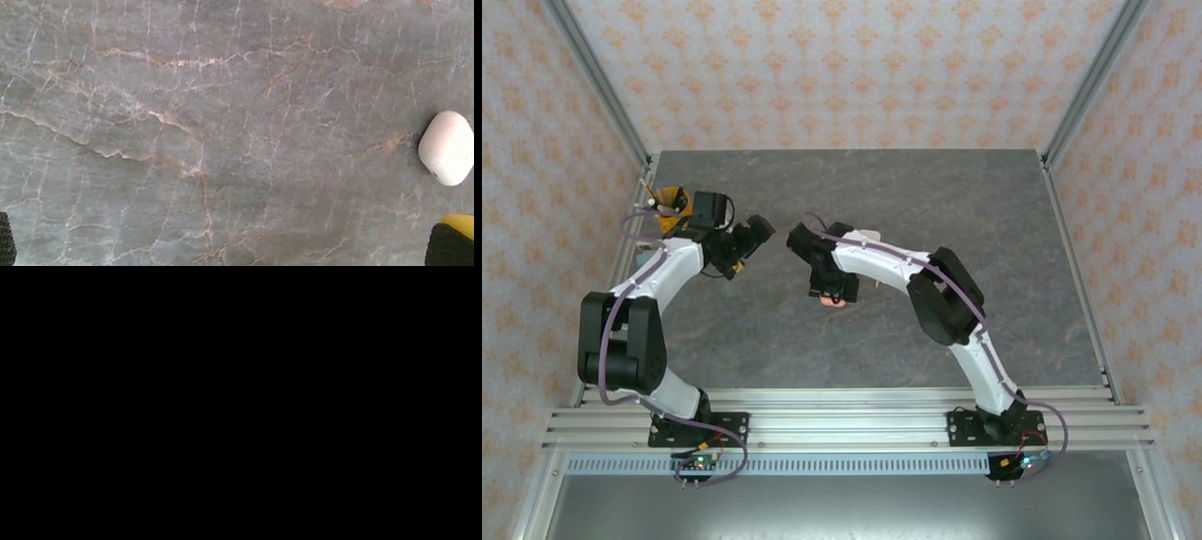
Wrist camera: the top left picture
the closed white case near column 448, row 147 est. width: 1.7 in
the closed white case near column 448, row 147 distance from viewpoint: 11.7 in
